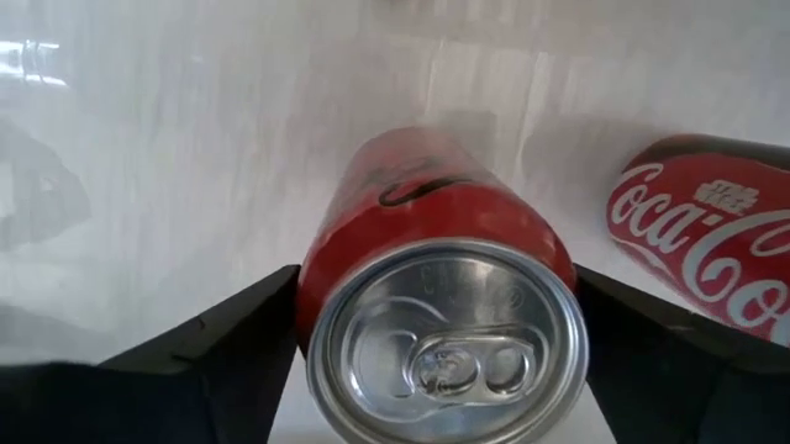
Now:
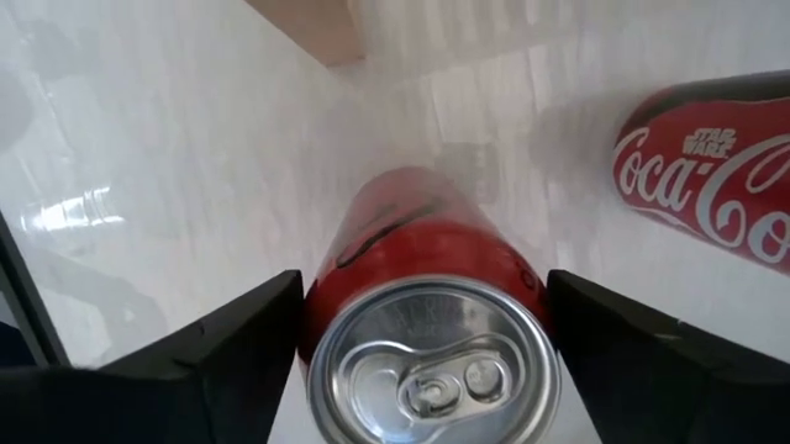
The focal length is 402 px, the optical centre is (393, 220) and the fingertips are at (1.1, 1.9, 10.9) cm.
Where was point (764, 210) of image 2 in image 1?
[762, 275]
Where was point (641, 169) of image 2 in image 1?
[641, 203]
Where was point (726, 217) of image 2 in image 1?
[715, 272]
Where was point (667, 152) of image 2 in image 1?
[676, 193]
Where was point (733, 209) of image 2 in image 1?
[728, 266]
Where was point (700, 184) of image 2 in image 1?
[701, 233]
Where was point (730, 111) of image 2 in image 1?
[757, 172]
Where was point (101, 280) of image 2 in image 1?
[22, 140]
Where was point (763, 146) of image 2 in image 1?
[784, 214]
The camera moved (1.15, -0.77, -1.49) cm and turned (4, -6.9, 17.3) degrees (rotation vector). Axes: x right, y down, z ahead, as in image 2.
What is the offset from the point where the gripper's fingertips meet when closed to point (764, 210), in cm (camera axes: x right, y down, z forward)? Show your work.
Same point in image 1: (762, 275)
Lens distortion: small
Corrected for the turn = (762, 275) rotated by (-4, 6.9, -17.3) degrees = (868, 177)
Shift in x = 868 - 764 = 104 px
Pixels from centre = 868 - 393 = 475 px
Depth = (focal length * move right - pixels from centre * move ahead) / shift = (402 * 1.15 - 475 * (-1.49)) / 104 = (462.3 - (-707.75)) / 104 = 1170.05 / 104 = 11.3 cm
Right of the camera: about 10.6 cm
Down from the camera: about -0.3 cm
Offset = (right, down, depth) - fingertips = (10.6, -0.3, 11.3) - (1.1, 1.9, 10.9) = (9.5, -2.2, 0.4) cm
If I closed now, would that point be between the fingertips? no
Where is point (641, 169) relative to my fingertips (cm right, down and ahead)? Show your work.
Same point in image 1: (641, 203)
Lens distortion: small
Corrected for the turn = (641, 203) rotated by (-4, 6.9, -17.3) degrees = (697, 144)
Shift in x = 697 - 641 = 56 px
Pixels from centre = 697 - 393 = 304 px
Depth = (focal length * move right - pixels from centre * move ahead) / shift = (402 * 1.15 - 304 * (-1.49)) / 56 = (462.3 - (-452.96)) / 56 = 915.26 / 56 = 16.3 cm
Right of the camera = (x - centre x) * depth / focal length = (641 - 393) * 16.3 / 402 = 10.1 cm
Down from the camera = (y - centre y) * depth / focal length = (169 - 220) * 16.3 / 402 = -2.1 cm
Offset = (right, down, depth) - fingertips = (10.1, -2.1, 16.3) - (1.1, 1.9, 10.9) = (9.0, -4.0, 5.4) cm
If I closed now, would that point be between the fingertips? no
